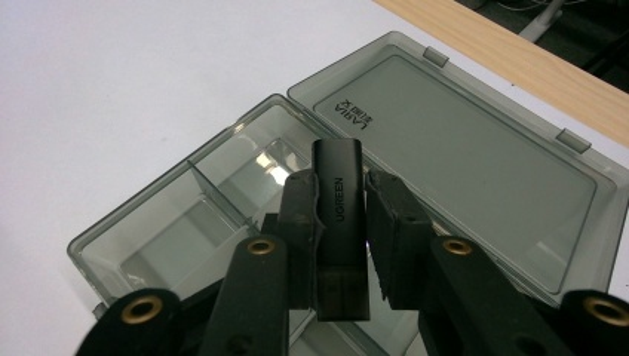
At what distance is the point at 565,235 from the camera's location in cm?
19.7

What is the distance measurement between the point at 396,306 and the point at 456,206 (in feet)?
0.466

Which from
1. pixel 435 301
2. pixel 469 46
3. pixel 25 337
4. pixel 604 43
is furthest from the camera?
pixel 604 43

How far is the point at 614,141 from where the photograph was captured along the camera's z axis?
23.5cm

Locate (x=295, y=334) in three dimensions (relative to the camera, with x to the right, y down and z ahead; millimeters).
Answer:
(-9, 78, 160)

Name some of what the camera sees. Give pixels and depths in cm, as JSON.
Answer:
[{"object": "small black adapter", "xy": [338, 223], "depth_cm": 8.9}]

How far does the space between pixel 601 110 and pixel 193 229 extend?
0.334 metres

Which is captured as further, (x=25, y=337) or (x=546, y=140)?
(x=546, y=140)

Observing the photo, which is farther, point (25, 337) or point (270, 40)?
point (270, 40)

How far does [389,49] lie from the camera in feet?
0.843

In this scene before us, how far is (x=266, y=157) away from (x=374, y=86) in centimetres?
9.7

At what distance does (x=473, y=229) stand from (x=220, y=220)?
6.03 inches

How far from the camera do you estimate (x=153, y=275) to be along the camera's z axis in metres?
0.174

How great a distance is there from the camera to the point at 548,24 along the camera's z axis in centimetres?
123.7

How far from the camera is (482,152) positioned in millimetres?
222

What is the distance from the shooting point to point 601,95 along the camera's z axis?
0.279m

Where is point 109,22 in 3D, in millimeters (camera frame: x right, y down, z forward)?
(-170, -130, 266)

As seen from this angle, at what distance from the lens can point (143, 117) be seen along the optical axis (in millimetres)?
224
